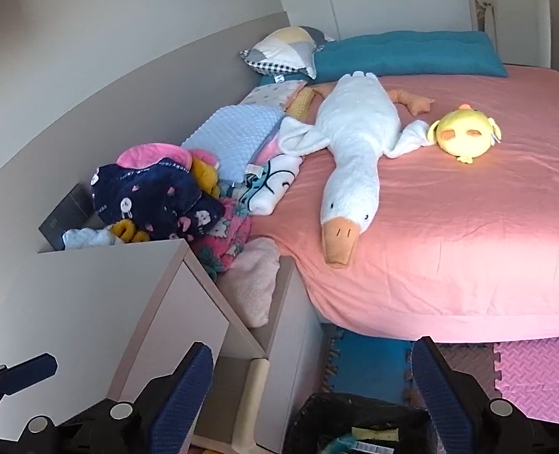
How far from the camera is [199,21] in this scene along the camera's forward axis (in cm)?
123.5

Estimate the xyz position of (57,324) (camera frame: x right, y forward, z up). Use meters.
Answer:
(-0.329, 0.368, -0.129)

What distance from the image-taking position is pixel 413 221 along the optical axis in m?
0.695

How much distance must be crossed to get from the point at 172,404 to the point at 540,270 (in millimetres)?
819

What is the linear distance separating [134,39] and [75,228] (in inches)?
26.60

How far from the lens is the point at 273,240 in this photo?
2.617 feet

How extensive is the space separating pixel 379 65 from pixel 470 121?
0.921 m

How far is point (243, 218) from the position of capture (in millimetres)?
798

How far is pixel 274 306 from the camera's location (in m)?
0.697

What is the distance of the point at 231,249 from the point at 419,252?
0.434 meters

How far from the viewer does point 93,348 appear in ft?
1.023

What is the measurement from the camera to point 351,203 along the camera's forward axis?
686 mm

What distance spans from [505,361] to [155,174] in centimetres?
110.2

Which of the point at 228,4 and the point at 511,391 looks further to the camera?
the point at 228,4

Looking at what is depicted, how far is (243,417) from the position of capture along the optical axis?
506 mm

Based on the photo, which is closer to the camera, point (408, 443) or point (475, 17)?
point (408, 443)

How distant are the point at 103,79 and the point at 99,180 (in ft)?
1.177

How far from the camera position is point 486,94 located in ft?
3.714

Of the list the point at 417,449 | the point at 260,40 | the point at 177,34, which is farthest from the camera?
the point at 260,40

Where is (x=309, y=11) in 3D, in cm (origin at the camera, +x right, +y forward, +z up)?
(19.8, 228.8, 186.6)

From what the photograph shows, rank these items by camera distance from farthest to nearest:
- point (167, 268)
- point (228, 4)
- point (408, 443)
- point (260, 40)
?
point (260, 40) > point (228, 4) > point (408, 443) > point (167, 268)

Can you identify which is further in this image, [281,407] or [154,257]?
[281,407]

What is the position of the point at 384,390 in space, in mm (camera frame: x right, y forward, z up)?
(313, 843, -495)
